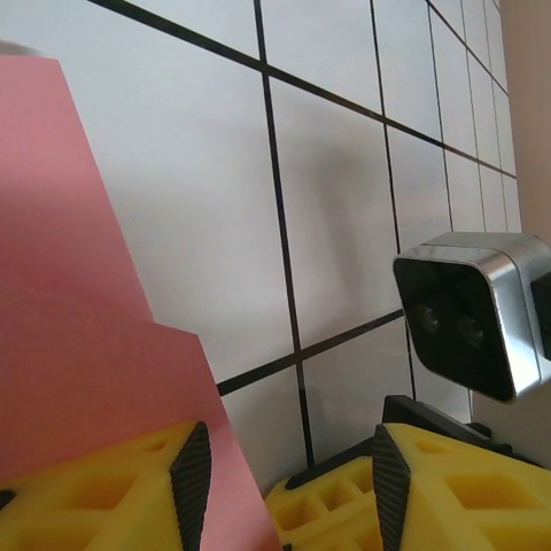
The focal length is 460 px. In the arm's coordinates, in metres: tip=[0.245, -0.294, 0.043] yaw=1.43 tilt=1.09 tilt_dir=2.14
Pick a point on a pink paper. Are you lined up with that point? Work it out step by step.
Pink paper: pixel (15, 207)
Going straight down, the gripper lands at: (225, 434)
Gap right in the picture ≈ -0.043 m
Gap up in the picture ≈ 0.046 m
Picture right, in the arm's axes = (cos(yaw), sin(yaw)) = (cos(1.43), sin(1.43)) = (0.140, 0.990)
Picture up, in the arm's axes = (-sin(yaw), cos(yaw)) = (-0.990, 0.140)
Move = gap right × picture right + gap up × picture up = -0.043 × (0.140, 0.990) + 0.046 × (-0.990, 0.140) = (-0.052, -0.036) m
New position = tip + move = (0.245, -0.294) + (-0.052, -0.036) = (0.193, -0.330) m
Length of the move = √((-0.052)² + (-0.036)²) = 0.063 m
Lined up (within 0.02 m)? 0.063 ≥ 0.02, so no
